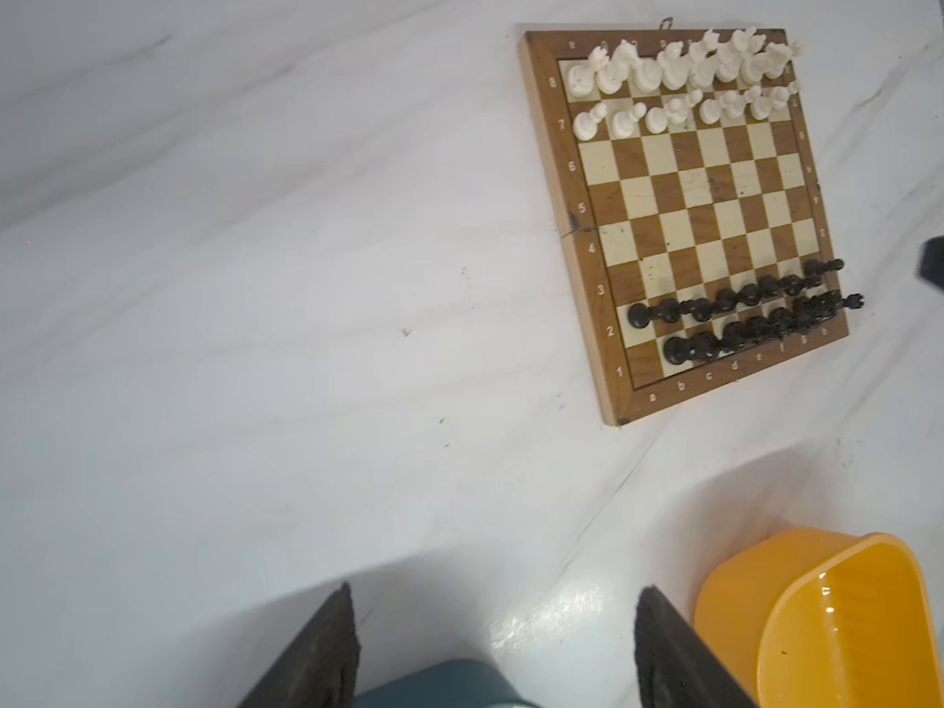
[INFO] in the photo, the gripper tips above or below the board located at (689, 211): below
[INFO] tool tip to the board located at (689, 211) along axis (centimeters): 27
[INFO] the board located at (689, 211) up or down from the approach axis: up
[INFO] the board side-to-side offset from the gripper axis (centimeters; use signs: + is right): 14
